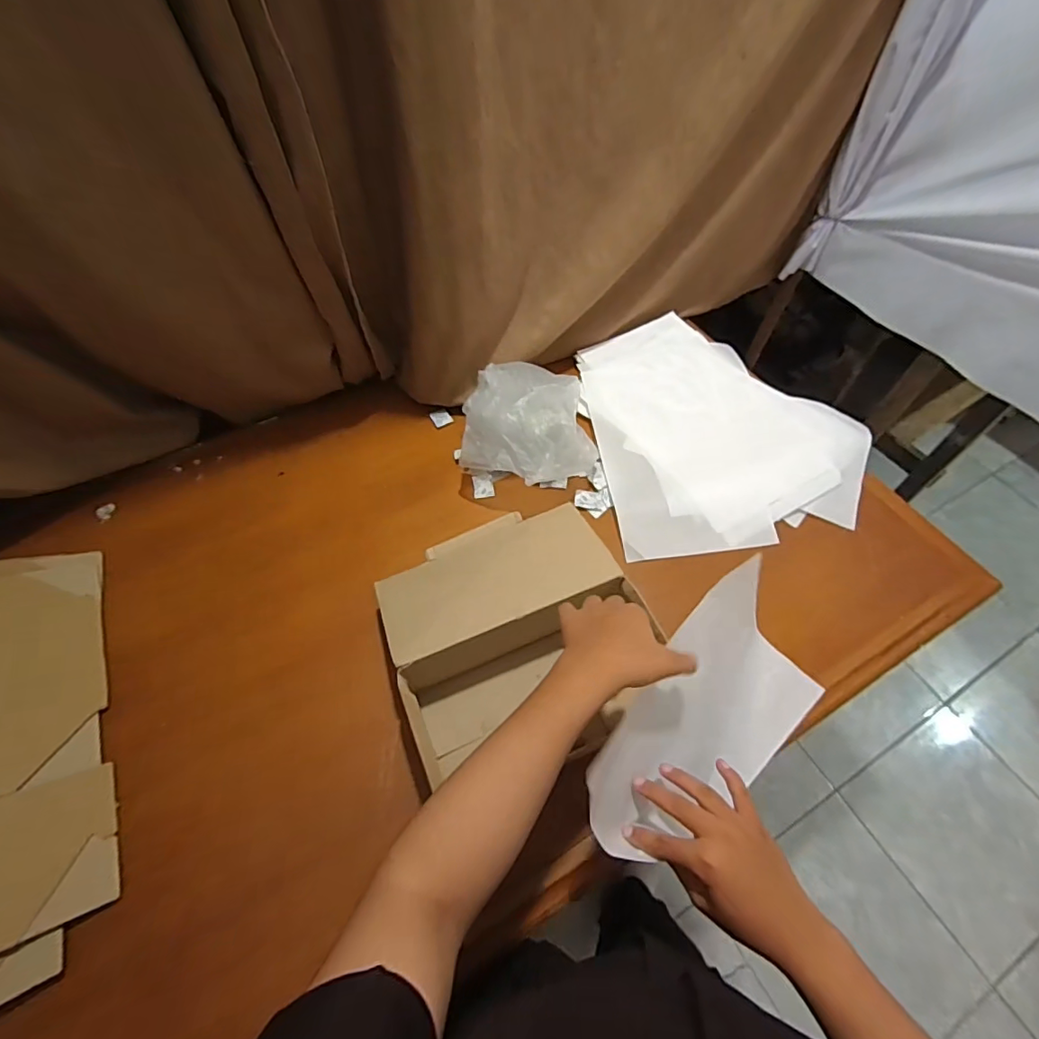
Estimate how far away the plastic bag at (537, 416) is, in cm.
74.6
